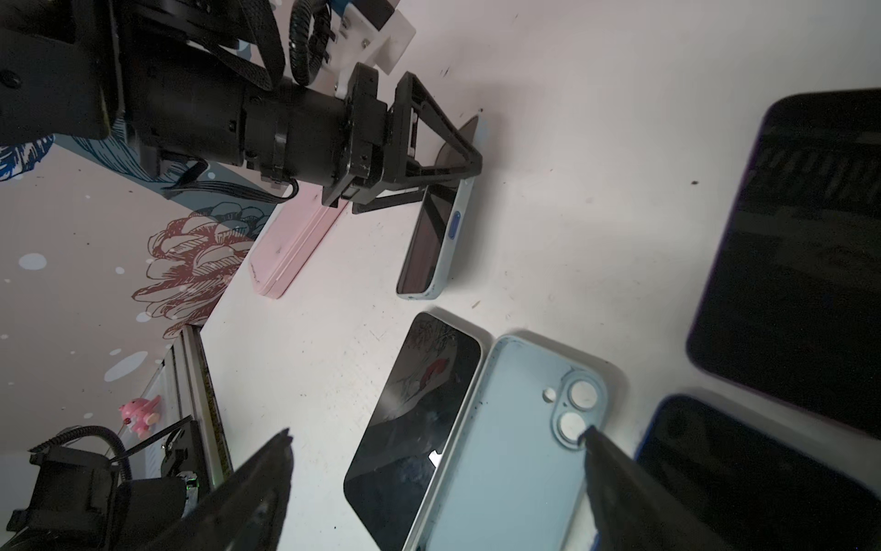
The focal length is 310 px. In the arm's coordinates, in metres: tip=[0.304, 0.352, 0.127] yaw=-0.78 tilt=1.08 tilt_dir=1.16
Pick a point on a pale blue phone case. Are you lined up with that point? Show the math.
Pale blue phone case: pixel (509, 492)
Where the gripper would land, going straight down: (550, 452)
Gap right in the image ≈ -0.028 m
Gap up in the image ≈ -0.019 m
Image right, in the arm's axes = (cos(yaw), sin(yaw)) = (cos(-0.78), sin(-0.78)) = (0.711, -0.703)
Image up, in the arm's axes = (-sin(yaw), cos(yaw)) = (0.703, 0.711)
Move = gap right * image right + gap up * image up = -0.028 * (0.711, -0.703) + (-0.019) * (0.703, 0.711) = (-0.033, 0.006) m
New position = tip + move = (0.304, 0.352) + (-0.033, 0.006) = (0.271, 0.358) m
Length of the move = sqrt((-0.033)^2 + 0.006^2) = 0.034 m
Lined up (within 0.02 m)? 0.034 >= 0.02, so no
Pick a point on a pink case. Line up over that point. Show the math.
Pink case: pixel (286, 245)
Where the gripper would land, going straight down: (550, 452)
Gap right in the image ≈ -0.282 m
Gap up in the image ≈ 0.212 m
Image right, in the arm's axes = (cos(yaw), sin(yaw)) = (cos(-0.78), sin(-0.78)) = (0.711, -0.703)
Image up, in the arm's axes = (-sin(yaw), cos(yaw)) = (0.703, 0.711)
Move = gap right * image right + gap up * image up = -0.282 * (0.711, -0.703) + 0.212 * (0.703, 0.711) = (-0.051, 0.349) m
New position = tip + move = (0.304, 0.352) + (-0.051, 0.349) = (0.253, 0.701) m
Length of the move = sqrt((-0.051)^2 + 0.349^2) = 0.353 m
Lined up to begin with (within 0.02 m)? 0.353 >= 0.02, so no
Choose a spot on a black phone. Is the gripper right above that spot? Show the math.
Black phone: pixel (787, 320)
Where the gripper would land, going straight down: (550, 452)
Gap right in the image ≈ 0.116 m
Gap up in the image ≈ 0.049 m
Image right, in the arm's axes = (cos(yaw), sin(yaw)) = (cos(-0.78), sin(-0.78)) = (0.711, -0.703)
Image up, in the arm's axes = (-sin(yaw), cos(yaw)) = (0.703, 0.711)
Move = gap right * image right + gap up * image up = 0.116 * (0.711, -0.703) + 0.049 * (0.703, 0.711) = (0.117, -0.047) m
New position = tip + move = (0.304, 0.352) + (0.117, -0.047) = (0.421, 0.305) m
Length of the move = sqrt(0.117^2 + (-0.047)^2) = 0.126 m
Lined up (within 0.02 m)? 0.126 >= 0.02, so no
